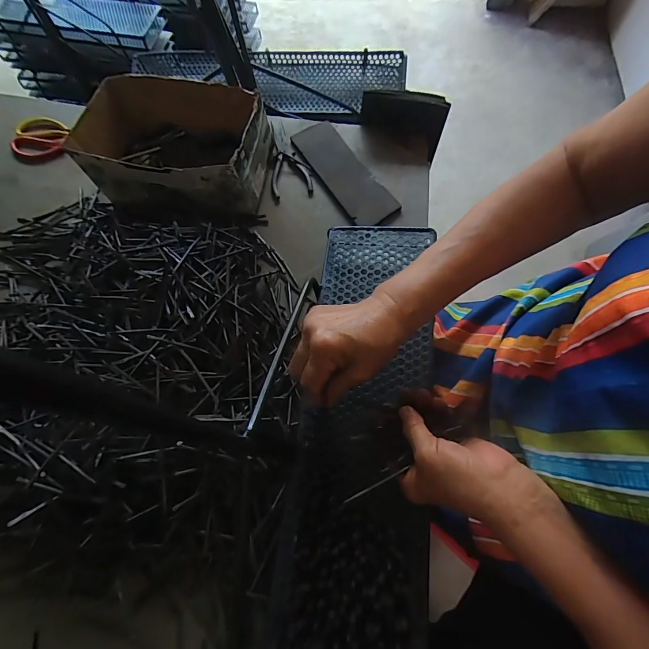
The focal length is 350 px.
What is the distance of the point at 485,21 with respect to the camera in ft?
5.59

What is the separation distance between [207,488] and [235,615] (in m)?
0.13

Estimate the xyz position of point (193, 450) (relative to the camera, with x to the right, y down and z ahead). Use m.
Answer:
(-0.150, 0.145, 0.402)

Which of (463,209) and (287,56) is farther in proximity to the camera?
(463,209)

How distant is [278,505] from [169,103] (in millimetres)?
658

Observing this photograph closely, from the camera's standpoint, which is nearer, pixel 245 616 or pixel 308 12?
pixel 245 616

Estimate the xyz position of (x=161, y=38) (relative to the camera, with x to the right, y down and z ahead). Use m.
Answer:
(-0.580, -1.017, 1.250)

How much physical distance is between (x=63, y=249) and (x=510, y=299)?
713 millimetres

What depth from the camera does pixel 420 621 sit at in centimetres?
28.0

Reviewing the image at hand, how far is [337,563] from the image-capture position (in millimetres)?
301

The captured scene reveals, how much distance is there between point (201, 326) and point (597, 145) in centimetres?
42.7

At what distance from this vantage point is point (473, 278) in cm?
32.5

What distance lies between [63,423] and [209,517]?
0.658 ft

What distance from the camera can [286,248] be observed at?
580 mm

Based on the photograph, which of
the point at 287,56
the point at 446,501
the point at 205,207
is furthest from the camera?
the point at 287,56

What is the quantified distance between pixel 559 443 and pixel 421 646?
19.2 centimetres

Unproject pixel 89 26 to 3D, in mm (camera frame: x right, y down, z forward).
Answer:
(-754, -956, 1126)

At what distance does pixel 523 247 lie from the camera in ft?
1.06

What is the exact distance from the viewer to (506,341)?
426 millimetres

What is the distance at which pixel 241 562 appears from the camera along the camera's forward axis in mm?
387

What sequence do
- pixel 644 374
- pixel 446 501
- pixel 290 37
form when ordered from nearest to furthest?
pixel 644 374
pixel 446 501
pixel 290 37

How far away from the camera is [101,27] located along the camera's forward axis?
3.673 feet

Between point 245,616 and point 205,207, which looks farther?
point 205,207
